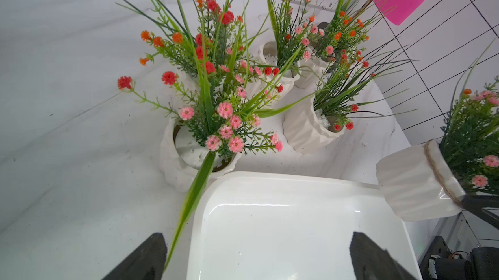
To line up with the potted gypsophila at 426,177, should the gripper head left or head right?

Right

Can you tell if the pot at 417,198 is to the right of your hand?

Yes

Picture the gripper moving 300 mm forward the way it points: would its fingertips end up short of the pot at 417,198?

No

